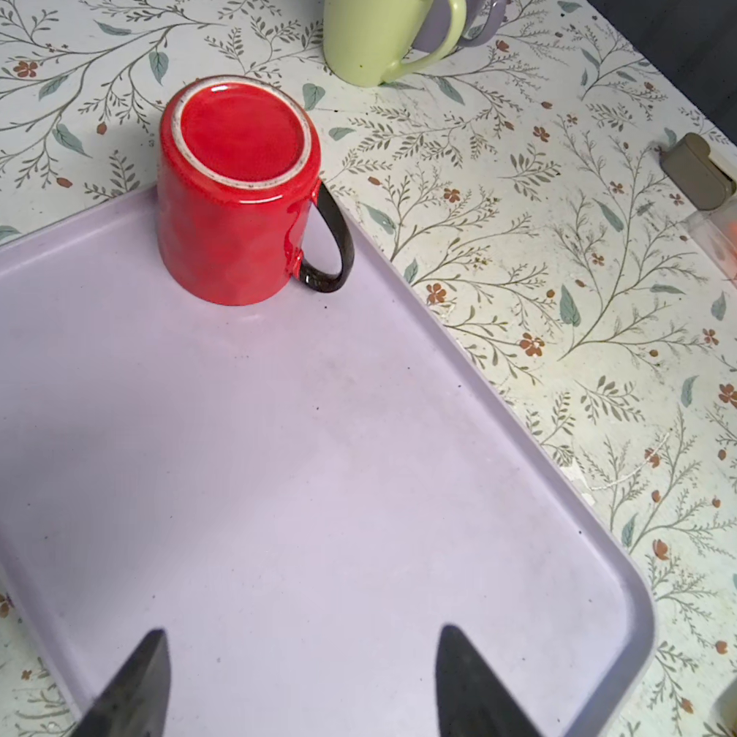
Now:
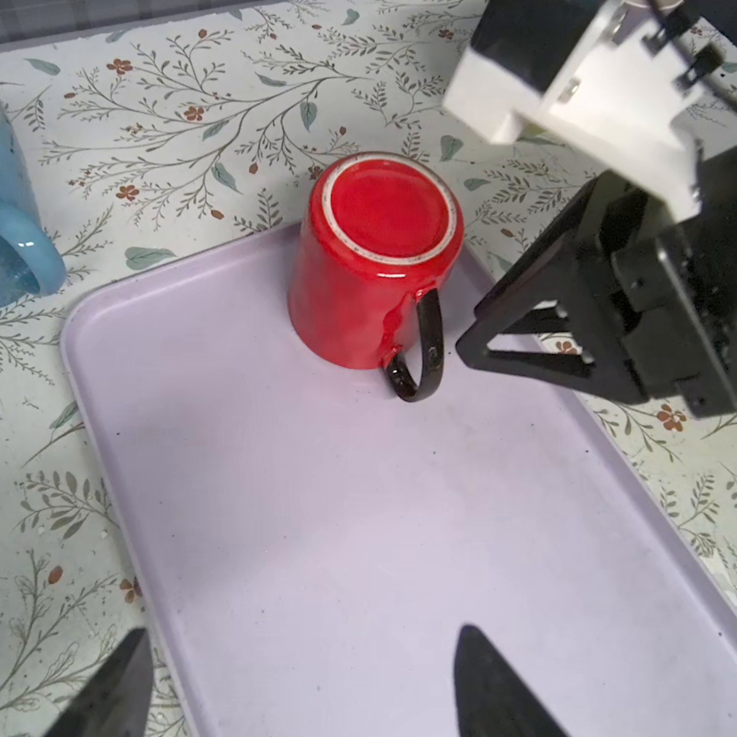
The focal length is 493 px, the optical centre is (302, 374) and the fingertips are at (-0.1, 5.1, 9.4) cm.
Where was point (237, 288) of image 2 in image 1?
[97, 260]
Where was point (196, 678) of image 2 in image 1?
[86, 678]
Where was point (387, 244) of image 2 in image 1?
[247, 169]
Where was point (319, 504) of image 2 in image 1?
[206, 478]
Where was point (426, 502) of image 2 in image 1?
[314, 460]
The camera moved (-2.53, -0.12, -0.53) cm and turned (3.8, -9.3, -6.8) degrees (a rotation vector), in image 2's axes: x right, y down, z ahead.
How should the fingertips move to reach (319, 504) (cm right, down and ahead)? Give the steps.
Same point in image 1: (206, 478)
Lens distortion: small
Without the rotation = (206, 478) rotated by (-3.8, 9.3, 6.8) degrees = (273, 503)
Disparity in x = 273 - 319 = -46 px
Pixels from centre = 273 - 302 = -29 px
Depth = (focal length * move right - pixels from centre * move ahead) / disparity = (493 * (-2.53) - (-29) * (-0.53)) / (-46) = (-1247.29 - 15.37) / (-46) = -1262.66 / (-46) = 27.4 cm
Right of the camera ≈ 0.9 cm
Down from the camera ≈ 6.8 cm
Offset = (right, down, depth) - fingertips = (0.9, 6.8, 27.4) - (-0.1, 5.1, 9.4) = (1.0, 1.7, 18.0) cm
Would closing now pinch that exact spot? no
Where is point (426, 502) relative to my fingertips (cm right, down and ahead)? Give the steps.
Same point in image 1: (314, 460)
Lens distortion: small
Without the rotation = (314, 460) rotated by (-3.8, 9.3, 6.8) degrees = (383, 501)
Disparity in x = 383 - 426 = -43 px
Pixels from centre = 383 - 302 = 81 px
Depth = (focal length * move right - pixels from centre * move ahead) / disparity = (493 * (-2.53) - 81 * (-0.53)) / (-43) = (-1247.29 - (-42.93)) / (-43) = -1204.36 / (-43) = 28.0 cm
Right of the camera ≈ 7.1 cm
Down from the camera ≈ 6.8 cm
Offset = (right, down, depth) - fingertips = (7.1, 6.8, 28.0) - (-0.1, 5.1, 9.4) = (7.2, 1.7, 18.6) cm
Would closing now pinch that exact spot? no
